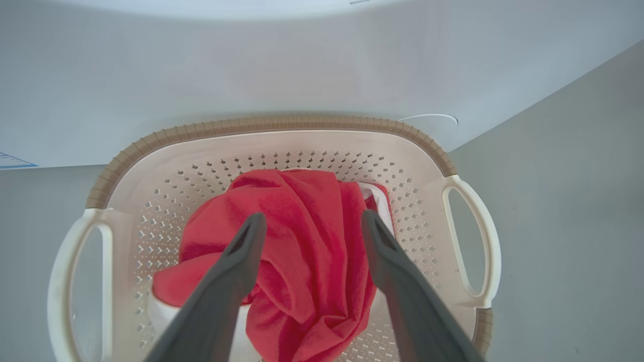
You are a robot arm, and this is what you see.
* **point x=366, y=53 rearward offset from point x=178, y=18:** 0.049 meters.
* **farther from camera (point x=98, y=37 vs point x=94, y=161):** Point x=94, y=161.
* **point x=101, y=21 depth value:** 0.126 meters.
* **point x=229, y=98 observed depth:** 0.211 meters.
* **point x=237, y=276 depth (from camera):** 0.077 meters.
